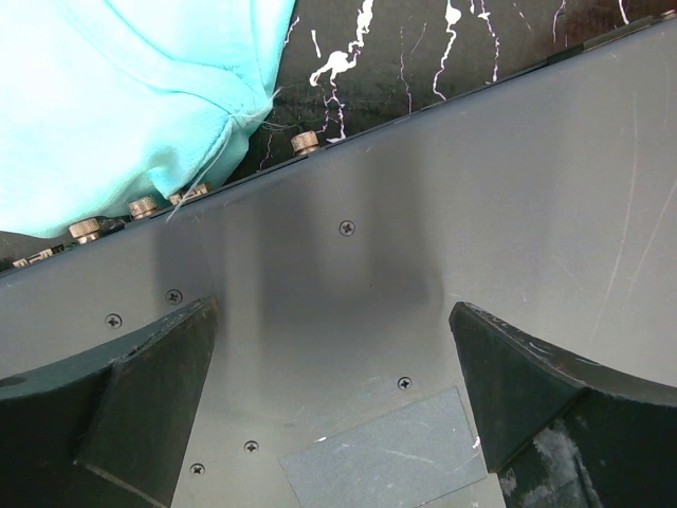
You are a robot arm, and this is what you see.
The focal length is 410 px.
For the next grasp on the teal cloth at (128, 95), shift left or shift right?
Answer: Confirmed: left.
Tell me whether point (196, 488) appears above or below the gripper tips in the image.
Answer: In the image, point (196, 488) is below the gripper tips.
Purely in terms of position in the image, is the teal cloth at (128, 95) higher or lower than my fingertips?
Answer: In the image, the teal cloth at (128, 95) appears higher than the fingertips.
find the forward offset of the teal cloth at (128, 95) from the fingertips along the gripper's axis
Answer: The teal cloth at (128, 95) is 6.0 centimeters ahead.
